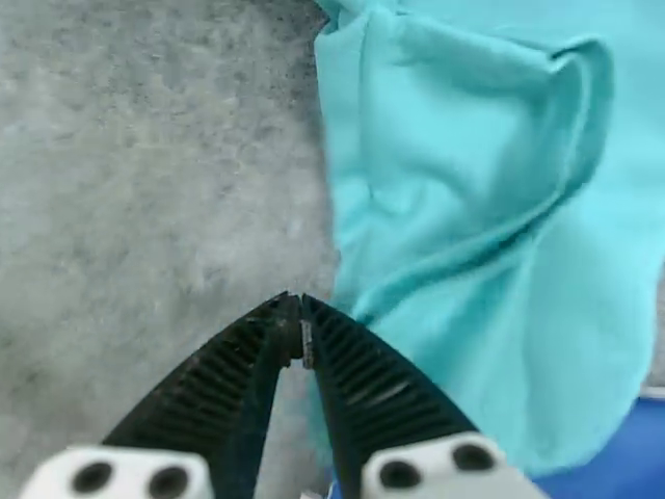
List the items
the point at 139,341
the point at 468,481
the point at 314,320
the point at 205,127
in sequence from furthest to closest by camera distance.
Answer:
the point at 139,341 → the point at 205,127 → the point at 314,320 → the point at 468,481

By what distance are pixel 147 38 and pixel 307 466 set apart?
199 mm

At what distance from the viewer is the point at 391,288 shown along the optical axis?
158 mm

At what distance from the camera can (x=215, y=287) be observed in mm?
185

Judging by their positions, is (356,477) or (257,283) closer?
(356,477)

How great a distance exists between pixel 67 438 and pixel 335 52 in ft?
0.73

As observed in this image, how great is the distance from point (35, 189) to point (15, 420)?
12.9cm

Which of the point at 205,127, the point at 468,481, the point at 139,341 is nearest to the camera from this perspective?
the point at 468,481

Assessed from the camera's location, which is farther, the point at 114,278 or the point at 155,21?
the point at 114,278

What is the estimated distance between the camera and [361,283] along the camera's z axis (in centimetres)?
16.2

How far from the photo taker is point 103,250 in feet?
0.59

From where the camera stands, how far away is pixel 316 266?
0.18 meters

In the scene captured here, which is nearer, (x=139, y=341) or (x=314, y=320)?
(x=314, y=320)

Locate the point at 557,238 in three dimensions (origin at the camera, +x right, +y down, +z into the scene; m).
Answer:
(0.072, -0.001, 0.147)

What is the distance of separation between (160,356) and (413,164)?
13.5cm

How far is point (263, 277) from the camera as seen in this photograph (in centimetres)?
18.2

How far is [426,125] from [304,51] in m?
0.04

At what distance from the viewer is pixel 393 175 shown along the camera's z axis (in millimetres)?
147

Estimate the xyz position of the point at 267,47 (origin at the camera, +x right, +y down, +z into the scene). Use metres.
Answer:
(-0.018, -0.059, 0.143)

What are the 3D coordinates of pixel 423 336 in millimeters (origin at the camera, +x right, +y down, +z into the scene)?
(32, 31, 158)

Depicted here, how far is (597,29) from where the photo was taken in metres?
0.13

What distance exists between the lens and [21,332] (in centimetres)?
20.2

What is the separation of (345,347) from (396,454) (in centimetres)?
3.5
